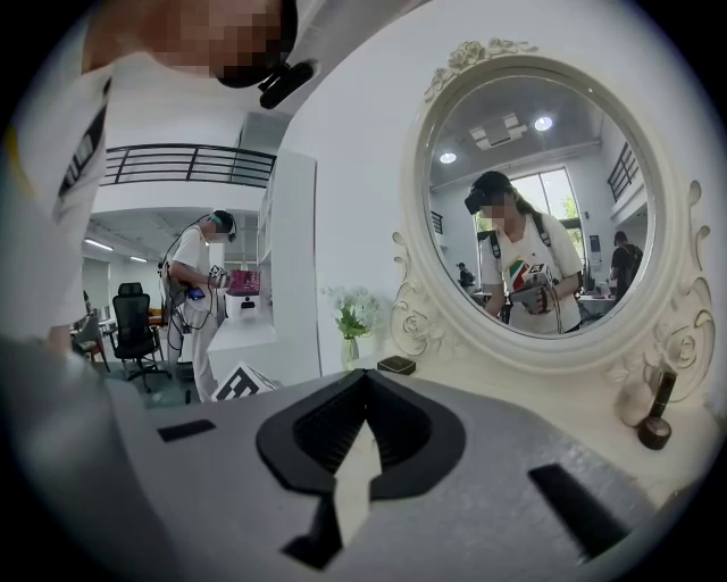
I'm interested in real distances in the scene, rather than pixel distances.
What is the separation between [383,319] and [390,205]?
32.1cm

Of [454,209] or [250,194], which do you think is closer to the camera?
[454,209]

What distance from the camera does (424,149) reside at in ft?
1.116

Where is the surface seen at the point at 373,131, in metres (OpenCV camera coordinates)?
(0.028, -0.567, 0.501)

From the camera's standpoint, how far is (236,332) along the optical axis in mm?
966

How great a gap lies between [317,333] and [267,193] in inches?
47.26

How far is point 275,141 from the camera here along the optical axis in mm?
3088

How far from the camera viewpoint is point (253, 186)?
103.51 inches

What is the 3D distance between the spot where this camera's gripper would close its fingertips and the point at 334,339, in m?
0.759

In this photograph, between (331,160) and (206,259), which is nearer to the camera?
(331,160)

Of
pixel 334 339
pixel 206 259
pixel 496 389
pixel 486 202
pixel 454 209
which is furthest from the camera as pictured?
pixel 206 259

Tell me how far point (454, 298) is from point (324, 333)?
2.517 feet

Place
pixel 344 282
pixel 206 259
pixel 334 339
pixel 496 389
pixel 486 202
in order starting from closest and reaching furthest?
pixel 496 389
pixel 486 202
pixel 344 282
pixel 334 339
pixel 206 259

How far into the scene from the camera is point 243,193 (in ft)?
8.245

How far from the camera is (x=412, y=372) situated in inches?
13.33

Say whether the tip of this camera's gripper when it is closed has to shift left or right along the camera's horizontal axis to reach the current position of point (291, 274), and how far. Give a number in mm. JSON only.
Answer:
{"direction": "left", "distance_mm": 397}

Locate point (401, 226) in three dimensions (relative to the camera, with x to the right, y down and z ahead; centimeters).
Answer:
(8.8, -14.4, 40.0)

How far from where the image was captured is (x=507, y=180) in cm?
23.5

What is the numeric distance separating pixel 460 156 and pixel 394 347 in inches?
19.58

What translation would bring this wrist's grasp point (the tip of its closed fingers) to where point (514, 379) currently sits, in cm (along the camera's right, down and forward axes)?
(26.2, 10.7, 11.0)

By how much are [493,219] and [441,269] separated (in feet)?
0.468

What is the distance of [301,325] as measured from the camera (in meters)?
0.916

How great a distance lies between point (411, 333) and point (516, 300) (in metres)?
0.222

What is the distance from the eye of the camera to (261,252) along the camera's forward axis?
1286mm

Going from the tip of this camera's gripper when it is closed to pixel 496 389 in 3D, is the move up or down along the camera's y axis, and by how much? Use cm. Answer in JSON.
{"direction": "down", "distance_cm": 13.4}

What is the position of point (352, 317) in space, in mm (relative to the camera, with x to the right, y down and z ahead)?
(-37, 94, 495)

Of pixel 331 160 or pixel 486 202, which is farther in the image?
pixel 331 160
